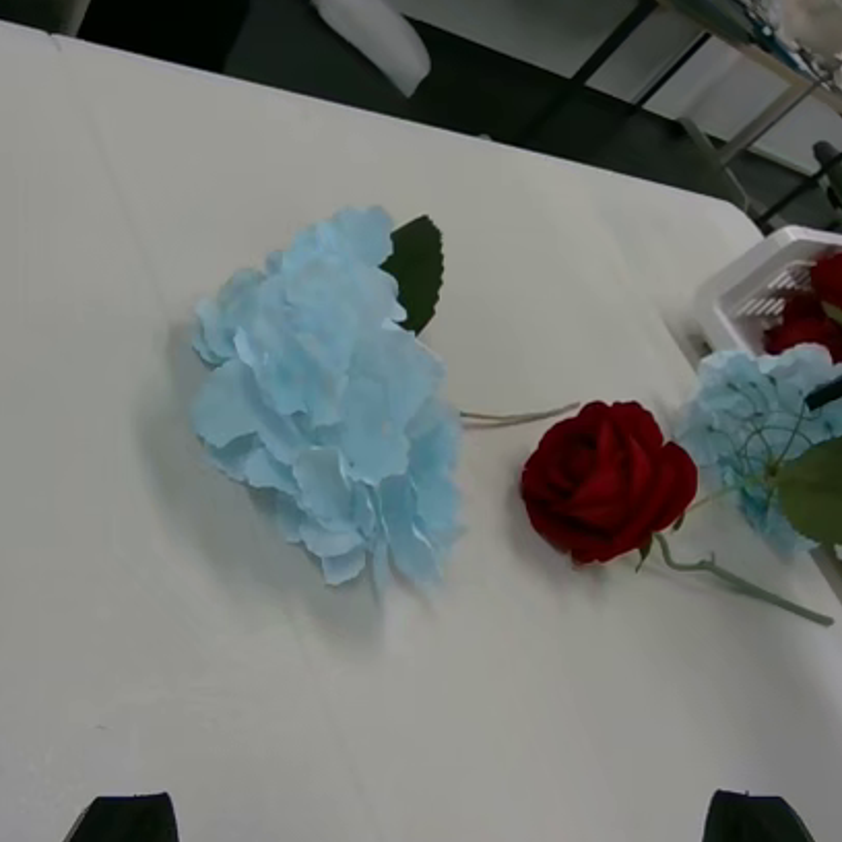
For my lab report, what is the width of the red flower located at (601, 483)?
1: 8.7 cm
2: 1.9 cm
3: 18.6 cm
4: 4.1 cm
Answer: 1
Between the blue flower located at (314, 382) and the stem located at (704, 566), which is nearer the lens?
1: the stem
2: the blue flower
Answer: 2
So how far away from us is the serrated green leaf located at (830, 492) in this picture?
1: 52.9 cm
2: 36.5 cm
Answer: 1
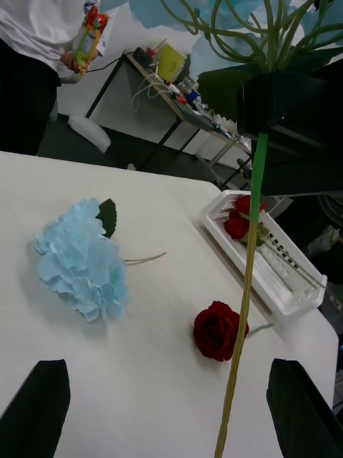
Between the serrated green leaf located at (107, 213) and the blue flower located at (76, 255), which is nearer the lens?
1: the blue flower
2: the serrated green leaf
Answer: 1
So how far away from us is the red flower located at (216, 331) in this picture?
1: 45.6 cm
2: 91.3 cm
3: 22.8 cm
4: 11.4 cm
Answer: 1
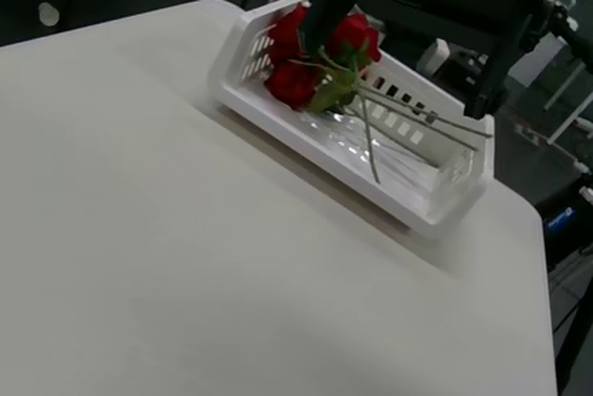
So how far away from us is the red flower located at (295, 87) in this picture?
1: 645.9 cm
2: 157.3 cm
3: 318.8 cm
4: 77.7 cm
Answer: 4
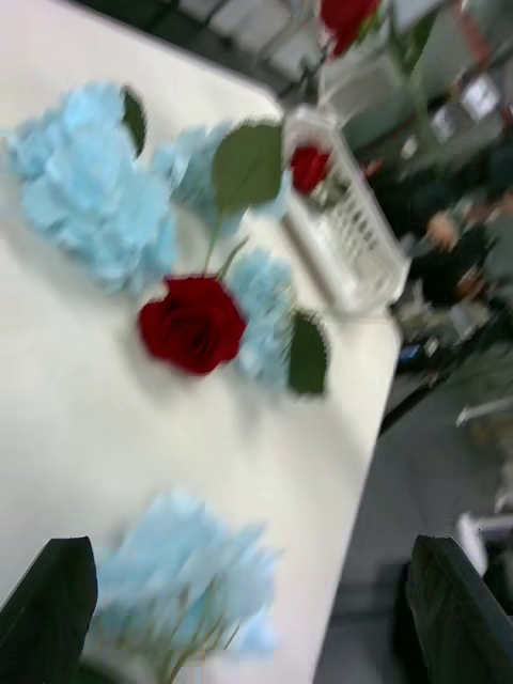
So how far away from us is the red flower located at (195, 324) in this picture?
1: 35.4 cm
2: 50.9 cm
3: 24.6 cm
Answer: 1
